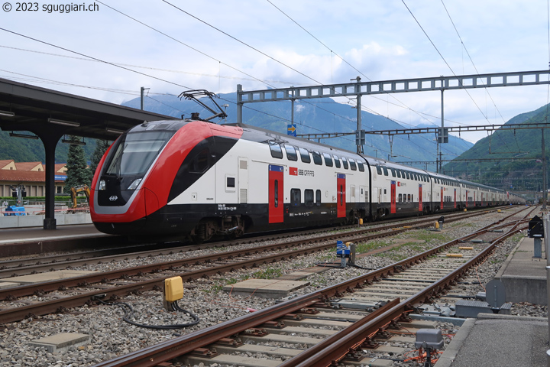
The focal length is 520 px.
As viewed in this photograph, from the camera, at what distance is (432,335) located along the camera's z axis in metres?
5.00

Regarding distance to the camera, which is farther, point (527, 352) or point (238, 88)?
point (238, 88)

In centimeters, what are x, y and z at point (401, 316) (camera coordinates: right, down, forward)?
(169, 179, 692)

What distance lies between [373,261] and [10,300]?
327 inches

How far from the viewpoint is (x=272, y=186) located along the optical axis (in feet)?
61.6

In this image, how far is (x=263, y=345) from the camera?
571 cm

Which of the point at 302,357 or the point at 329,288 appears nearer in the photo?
the point at 302,357

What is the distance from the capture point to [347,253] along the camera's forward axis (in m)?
11.9

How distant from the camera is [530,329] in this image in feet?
17.7

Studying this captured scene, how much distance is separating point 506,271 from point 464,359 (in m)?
6.03

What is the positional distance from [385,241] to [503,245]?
4023 mm

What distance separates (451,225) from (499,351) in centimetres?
2513

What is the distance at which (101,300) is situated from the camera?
7.94 metres

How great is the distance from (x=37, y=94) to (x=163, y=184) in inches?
224

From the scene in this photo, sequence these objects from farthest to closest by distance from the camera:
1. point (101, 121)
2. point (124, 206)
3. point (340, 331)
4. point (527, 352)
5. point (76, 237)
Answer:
point (101, 121) → point (76, 237) → point (124, 206) → point (340, 331) → point (527, 352)

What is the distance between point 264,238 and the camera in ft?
61.7

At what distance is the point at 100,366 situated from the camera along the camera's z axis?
4.52 m

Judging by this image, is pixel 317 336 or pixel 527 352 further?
pixel 317 336

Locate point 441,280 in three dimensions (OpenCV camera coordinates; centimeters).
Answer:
(302, 176, 938)

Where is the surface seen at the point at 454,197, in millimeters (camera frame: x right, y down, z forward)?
(19138, 1503, 54906)

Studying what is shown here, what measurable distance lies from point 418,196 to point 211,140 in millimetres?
28034

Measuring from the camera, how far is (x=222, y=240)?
18438 millimetres

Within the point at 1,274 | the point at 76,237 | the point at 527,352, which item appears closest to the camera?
the point at 527,352
